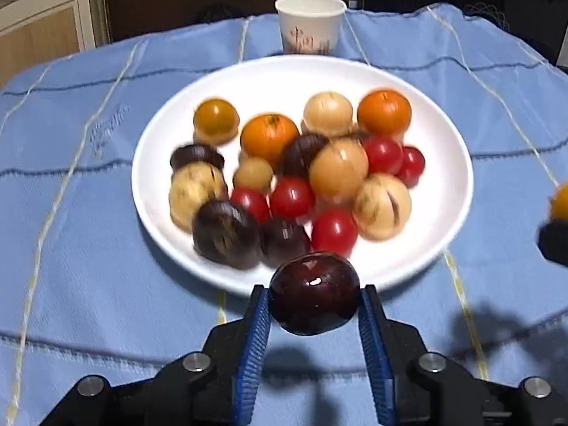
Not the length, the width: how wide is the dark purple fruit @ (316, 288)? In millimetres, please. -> about 29 millimetres
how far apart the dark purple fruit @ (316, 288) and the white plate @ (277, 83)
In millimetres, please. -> about 272 millimetres
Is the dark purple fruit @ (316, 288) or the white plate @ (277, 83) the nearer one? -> the dark purple fruit
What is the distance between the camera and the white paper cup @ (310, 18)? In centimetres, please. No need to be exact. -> about 31 centimetres
